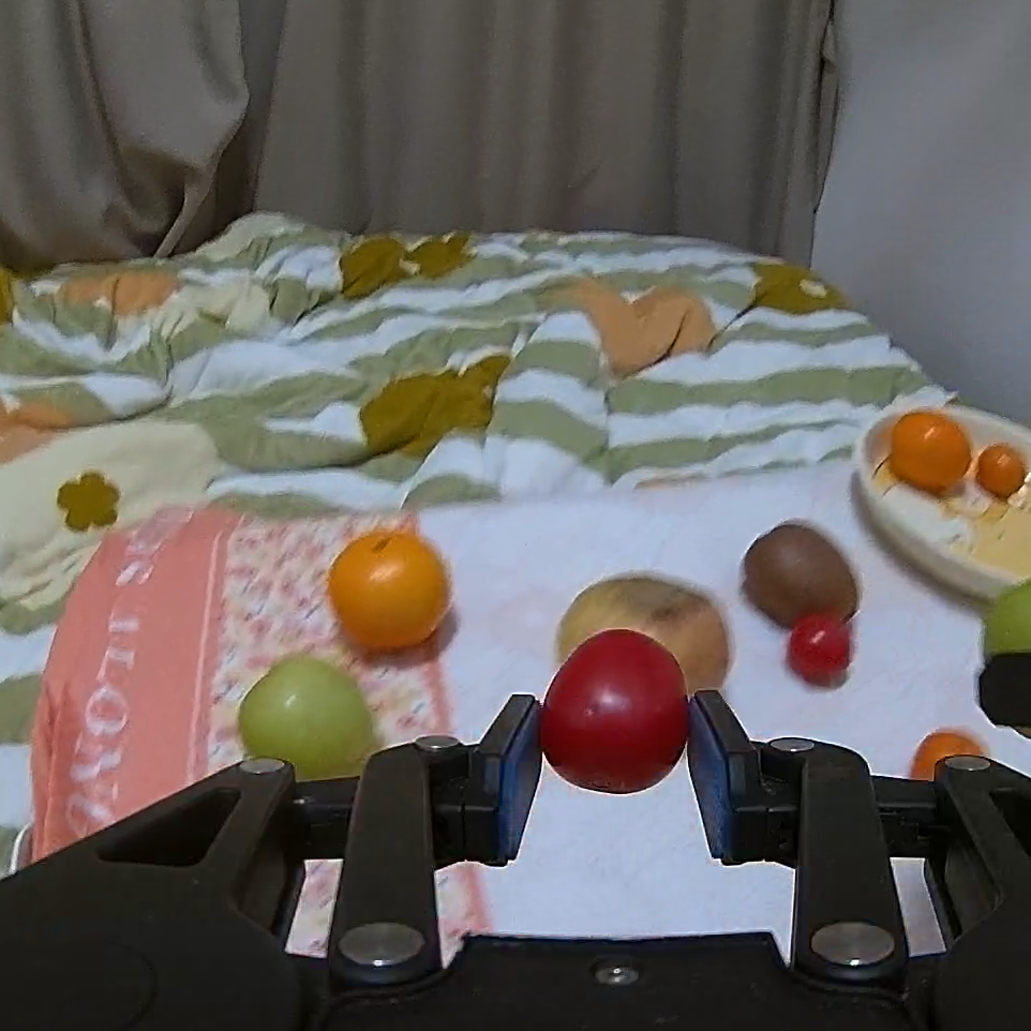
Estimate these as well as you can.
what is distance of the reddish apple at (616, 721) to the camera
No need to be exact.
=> 14 cm.
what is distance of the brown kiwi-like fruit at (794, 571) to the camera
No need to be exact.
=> 39 cm.
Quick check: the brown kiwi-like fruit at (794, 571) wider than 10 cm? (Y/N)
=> N.
